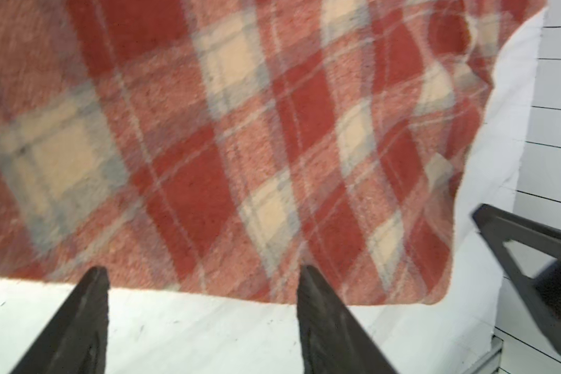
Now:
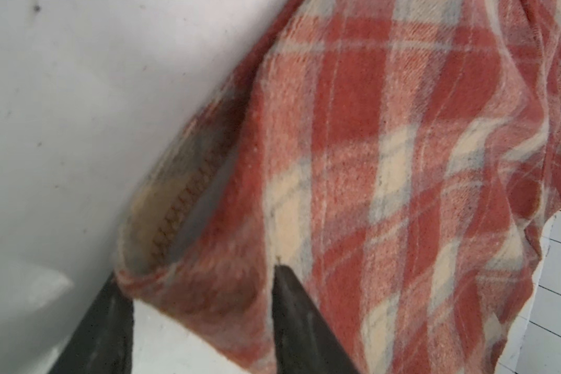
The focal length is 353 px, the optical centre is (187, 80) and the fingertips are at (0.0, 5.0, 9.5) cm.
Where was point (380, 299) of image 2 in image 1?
[263, 180]
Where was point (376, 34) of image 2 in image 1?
out of view
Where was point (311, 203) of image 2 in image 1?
[109, 123]
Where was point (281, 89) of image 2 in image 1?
out of view
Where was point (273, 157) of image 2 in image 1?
[11, 100]
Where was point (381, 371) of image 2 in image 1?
[283, 239]
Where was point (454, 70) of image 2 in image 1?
out of view
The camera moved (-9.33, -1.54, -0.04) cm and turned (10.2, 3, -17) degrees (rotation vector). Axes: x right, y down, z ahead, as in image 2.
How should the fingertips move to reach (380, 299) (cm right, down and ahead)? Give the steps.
In image 1: (263, 180)
Lens distortion: small
Corrected for the turn = (263, 180) rotated by (-10.2, -3, 17) degrees = (205, 267)
Parallax in x = 205 - 380 = -175 px
Pixels from centre = 205 - 187 = 18 px
Depth = (focal length * move right - pixels from centre * move ahead) / parallax = (353 * (-9.33) - 18 * (-0.04)) / (-175) = (-3293.49 - (-0.72)) / (-175) = -3292.77 / (-175) = 18.8 cm
Right of the camera ≈ 10.3 cm
Down from the camera ≈ 11.0 cm
Offset = (right, down, depth) - fingertips = (10.3, 11.0, 18.8) - (0.0, 5.0, 9.5) = (10.3, 6.0, 9.3) cm
Between the fingers? no
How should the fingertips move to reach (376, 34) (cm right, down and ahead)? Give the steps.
In image 1: out of view, so can't triangulate
Estimated depth ≈ 15.0 cm
Right of the camera ≈ 8.0 cm
Down from the camera ≈ -1.8 cm
Offset = (right, down, depth) - fingertips = (8.0, -1.8, 15.0) - (0.0, 5.0, 9.5) = (8.0, -6.8, 5.5) cm
Between the fingers? no
